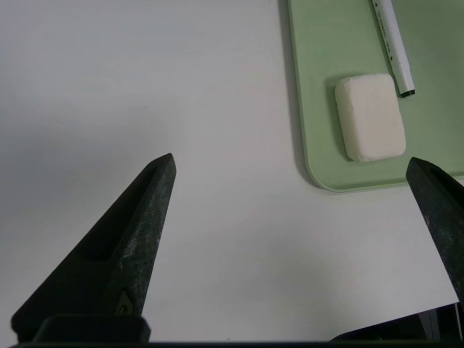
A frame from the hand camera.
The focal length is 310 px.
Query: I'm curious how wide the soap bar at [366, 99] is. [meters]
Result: Maybe 0.061 m.
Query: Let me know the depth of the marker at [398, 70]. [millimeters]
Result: Estimated at 338 mm.
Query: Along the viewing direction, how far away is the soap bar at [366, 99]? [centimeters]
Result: 30.6 cm from the camera.
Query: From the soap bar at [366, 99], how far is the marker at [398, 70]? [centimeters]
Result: They're about 6.9 cm apart.
